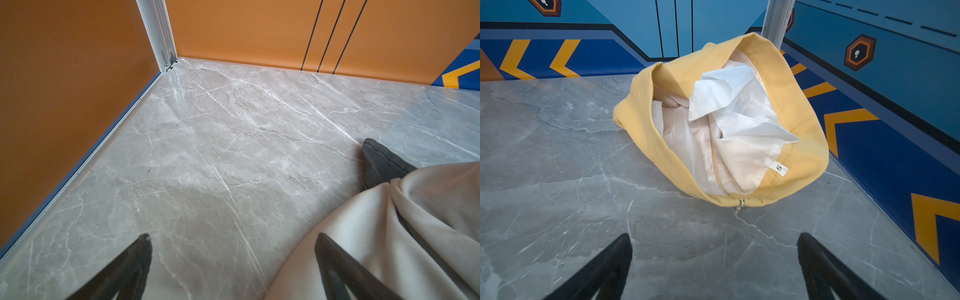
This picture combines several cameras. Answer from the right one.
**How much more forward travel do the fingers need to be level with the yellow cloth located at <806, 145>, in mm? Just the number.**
100

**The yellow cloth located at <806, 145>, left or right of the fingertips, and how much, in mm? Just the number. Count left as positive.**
-102

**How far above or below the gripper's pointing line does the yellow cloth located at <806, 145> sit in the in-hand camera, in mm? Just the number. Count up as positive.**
5

